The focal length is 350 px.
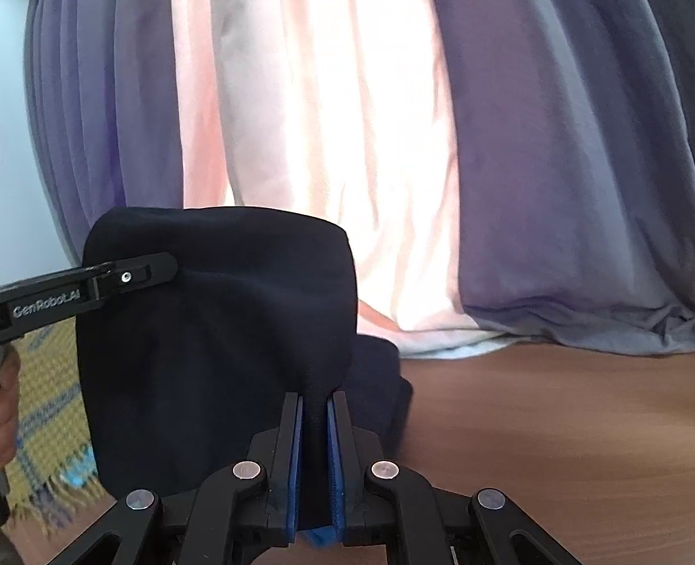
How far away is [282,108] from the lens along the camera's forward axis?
0.393m

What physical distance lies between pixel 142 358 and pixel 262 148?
31.6 centimetres

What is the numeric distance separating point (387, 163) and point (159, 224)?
1.052 ft

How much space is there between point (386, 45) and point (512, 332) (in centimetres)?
43.3

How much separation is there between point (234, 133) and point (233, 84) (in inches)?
2.45

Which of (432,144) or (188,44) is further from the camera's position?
(432,144)

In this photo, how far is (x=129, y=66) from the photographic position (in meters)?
0.433

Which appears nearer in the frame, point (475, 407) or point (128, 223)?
point (128, 223)

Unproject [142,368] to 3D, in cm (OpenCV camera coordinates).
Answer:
(-11.5, 4.7, 17.1)

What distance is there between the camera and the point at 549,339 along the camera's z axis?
47.9 centimetres

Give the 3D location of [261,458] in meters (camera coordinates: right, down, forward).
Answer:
(-0.022, 0.047, 0.083)

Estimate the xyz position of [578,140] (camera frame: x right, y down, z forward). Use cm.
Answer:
(25.2, -15.5, 29.9)

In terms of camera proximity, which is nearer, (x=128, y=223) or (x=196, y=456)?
(x=196, y=456)

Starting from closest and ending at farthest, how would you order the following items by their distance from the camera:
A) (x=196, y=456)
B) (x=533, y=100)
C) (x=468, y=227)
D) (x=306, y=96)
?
(x=196, y=456) → (x=533, y=100) → (x=306, y=96) → (x=468, y=227)

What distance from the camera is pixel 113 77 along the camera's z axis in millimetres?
460

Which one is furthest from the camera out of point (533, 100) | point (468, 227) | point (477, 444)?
point (468, 227)

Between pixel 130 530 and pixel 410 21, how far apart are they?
1.649ft

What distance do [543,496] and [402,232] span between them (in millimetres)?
374

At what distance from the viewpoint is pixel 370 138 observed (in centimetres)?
42.1

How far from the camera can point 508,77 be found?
0.309 m

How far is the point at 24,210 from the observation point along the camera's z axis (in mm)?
695

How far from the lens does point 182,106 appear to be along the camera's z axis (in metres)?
0.358

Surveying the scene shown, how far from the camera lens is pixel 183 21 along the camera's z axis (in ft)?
1.017
